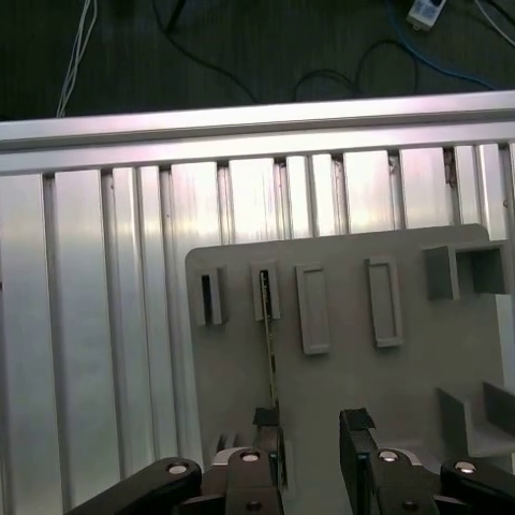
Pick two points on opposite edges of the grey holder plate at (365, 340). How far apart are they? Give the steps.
Physical size: about 20.5 cm
Edge pixels: (198, 387), (500, 359)
Size in the image = sqrt((500 - 198)^2 + (387 - 359)^2) = 303 px
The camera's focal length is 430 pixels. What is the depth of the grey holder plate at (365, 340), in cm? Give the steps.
Distance = focal length * physical size / size in the image = 430 * 20.5 / 303 = 29.1 cm
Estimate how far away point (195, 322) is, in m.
0.282
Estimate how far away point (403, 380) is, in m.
0.283
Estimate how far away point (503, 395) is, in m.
0.263
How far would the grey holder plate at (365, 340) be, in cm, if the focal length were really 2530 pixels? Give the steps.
Distance = focal length * physical size / size in the image = 2530 * 20.5 / 303 = 171.2 cm
